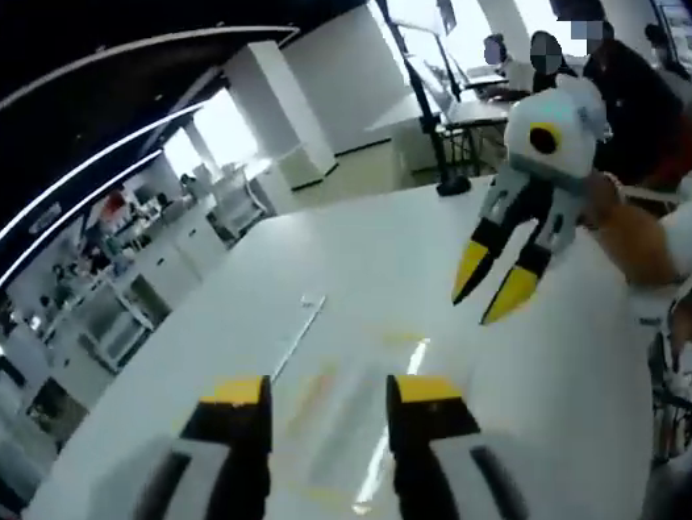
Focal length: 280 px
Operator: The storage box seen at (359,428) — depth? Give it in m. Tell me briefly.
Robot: The range from the camera to the storage box seen at (359,428) is 0.297 m.
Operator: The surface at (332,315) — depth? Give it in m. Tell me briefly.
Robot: The range from the camera to the surface at (332,315) is 0.496 m.
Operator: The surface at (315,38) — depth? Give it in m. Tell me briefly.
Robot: The range from the camera to the surface at (315,38) is 3.709 m.
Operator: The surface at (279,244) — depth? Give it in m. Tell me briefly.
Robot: The range from the camera to the surface at (279,244) is 0.863 m.
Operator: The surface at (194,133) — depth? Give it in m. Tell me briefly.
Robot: The range from the camera to the surface at (194,133) is 4.736 m.
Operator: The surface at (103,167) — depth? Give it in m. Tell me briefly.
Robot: The range from the camera to the surface at (103,167) is 3.654 m.
